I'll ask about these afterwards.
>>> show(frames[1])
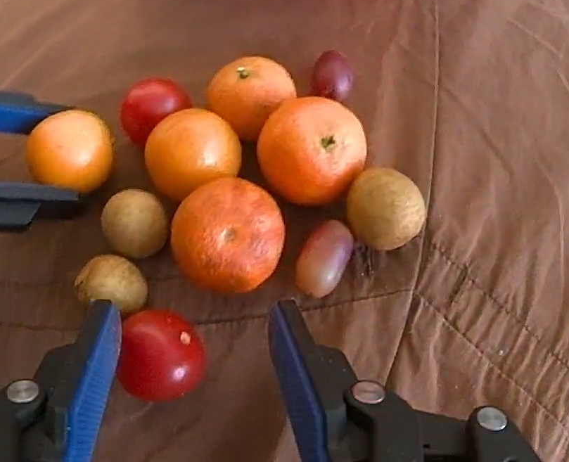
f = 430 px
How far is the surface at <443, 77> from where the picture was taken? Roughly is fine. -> roughly 7 inches
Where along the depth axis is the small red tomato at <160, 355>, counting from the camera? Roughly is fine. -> roughly 5 inches
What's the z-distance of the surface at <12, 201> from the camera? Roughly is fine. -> roughly 5 inches
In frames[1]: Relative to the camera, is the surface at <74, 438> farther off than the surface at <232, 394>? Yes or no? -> no
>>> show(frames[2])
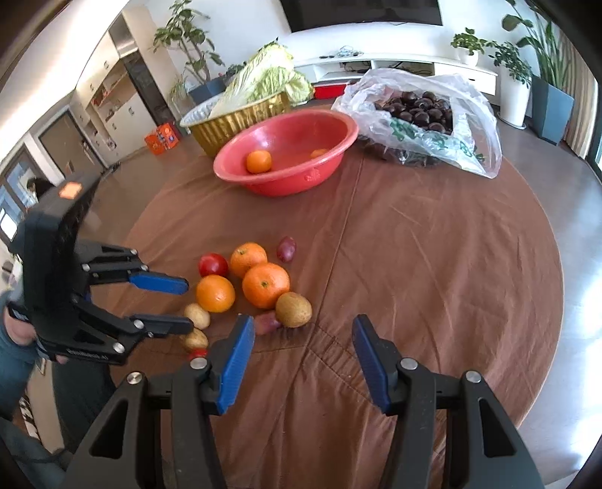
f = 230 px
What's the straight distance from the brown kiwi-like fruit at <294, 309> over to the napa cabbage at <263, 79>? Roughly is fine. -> roughly 14 inches
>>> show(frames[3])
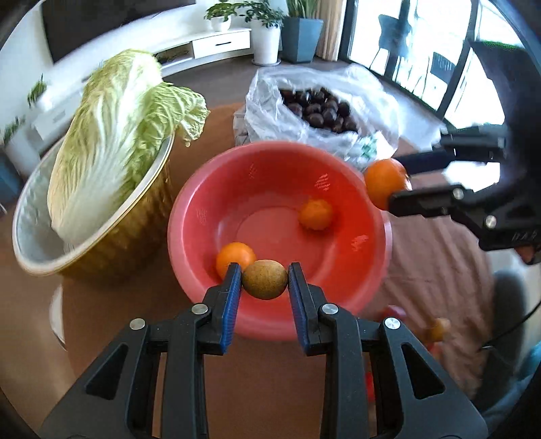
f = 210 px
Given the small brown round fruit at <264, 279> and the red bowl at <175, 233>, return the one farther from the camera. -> the red bowl
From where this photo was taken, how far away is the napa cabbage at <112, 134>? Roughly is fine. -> roughly 5 inches
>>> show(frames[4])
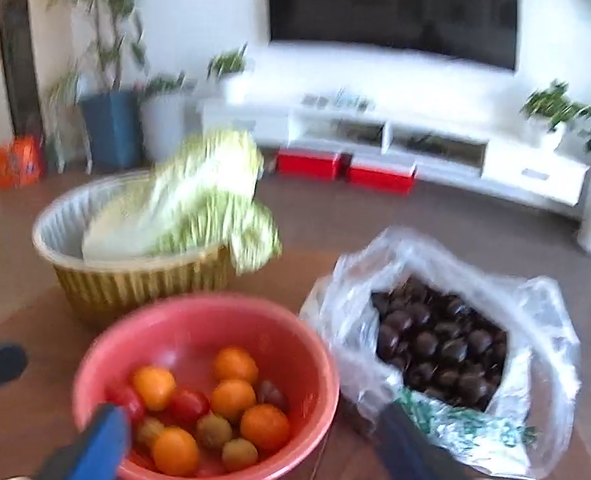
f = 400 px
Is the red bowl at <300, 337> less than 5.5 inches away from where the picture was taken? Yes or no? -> no
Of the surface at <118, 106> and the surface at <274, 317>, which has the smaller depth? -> the surface at <274, 317>
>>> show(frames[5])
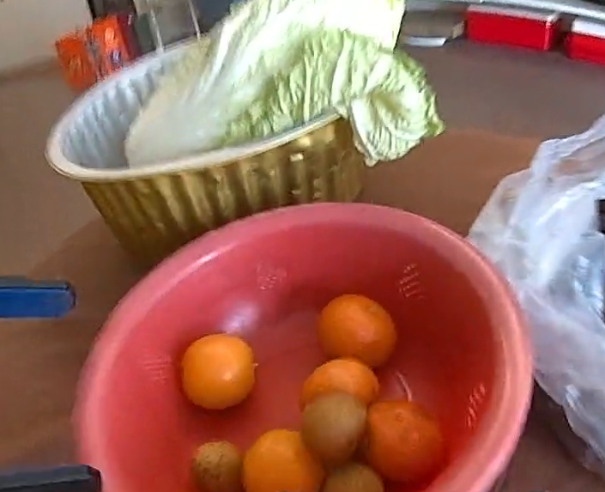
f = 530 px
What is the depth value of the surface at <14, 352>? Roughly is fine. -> roughly 14 inches
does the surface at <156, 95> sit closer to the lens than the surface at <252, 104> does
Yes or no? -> no
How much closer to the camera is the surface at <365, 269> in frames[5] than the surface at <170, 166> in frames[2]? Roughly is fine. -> 64 inches
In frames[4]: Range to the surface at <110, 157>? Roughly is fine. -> roughly 94 inches
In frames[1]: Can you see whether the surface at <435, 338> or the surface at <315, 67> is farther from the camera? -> the surface at <315, 67>
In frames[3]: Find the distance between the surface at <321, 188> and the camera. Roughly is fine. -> roughly 9 inches
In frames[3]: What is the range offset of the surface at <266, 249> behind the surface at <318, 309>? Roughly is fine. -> roughly 5 inches
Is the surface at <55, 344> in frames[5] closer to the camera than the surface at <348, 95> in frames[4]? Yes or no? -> yes
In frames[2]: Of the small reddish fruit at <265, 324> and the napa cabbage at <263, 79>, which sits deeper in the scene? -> the napa cabbage
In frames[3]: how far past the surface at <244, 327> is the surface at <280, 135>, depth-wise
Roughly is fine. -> roughly 4 inches
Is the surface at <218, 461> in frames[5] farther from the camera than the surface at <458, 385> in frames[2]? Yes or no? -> yes
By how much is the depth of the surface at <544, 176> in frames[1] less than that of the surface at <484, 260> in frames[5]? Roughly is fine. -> 3 inches
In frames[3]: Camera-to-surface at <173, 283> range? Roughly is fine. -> roughly 8 inches
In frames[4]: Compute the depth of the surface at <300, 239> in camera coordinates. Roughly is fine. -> roughly 62 inches
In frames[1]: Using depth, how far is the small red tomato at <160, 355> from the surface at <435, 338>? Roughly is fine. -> roughly 4 inches
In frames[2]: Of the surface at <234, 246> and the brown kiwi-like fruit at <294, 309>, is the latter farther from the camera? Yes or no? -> no
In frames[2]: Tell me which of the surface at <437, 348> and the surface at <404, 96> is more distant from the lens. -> the surface at <404, 96>
